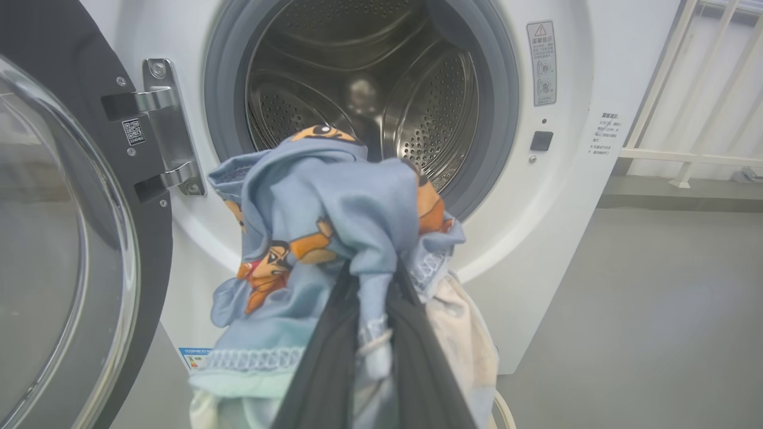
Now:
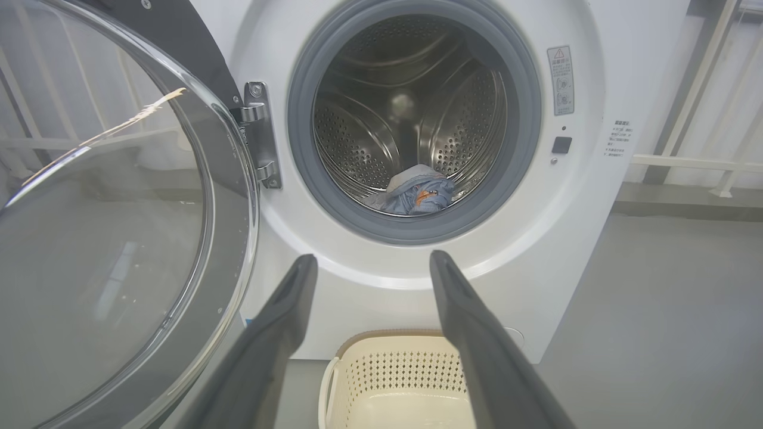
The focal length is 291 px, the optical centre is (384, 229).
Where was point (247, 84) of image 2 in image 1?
[145, 62]
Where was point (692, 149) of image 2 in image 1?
[655, 141]
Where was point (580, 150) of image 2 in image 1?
[562, 147]
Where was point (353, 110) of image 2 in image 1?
[307, 97]
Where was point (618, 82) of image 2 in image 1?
[608, 67]
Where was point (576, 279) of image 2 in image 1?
[553, 288]
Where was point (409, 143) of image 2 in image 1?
[371, 136]
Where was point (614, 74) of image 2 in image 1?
[604, 57]
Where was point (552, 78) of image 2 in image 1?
[532, 61]
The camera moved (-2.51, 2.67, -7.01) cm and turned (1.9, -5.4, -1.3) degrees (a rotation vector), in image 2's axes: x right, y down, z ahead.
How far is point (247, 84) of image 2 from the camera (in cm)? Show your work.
In image 1: (145, 62)
Lens distortion: too large to triangulate
Depth ≈ 35.4 cm
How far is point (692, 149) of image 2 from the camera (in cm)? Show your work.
In image 1: (655, 141)
Lens distortion: too large to triangulate
Depth ≈ 128.0 cm
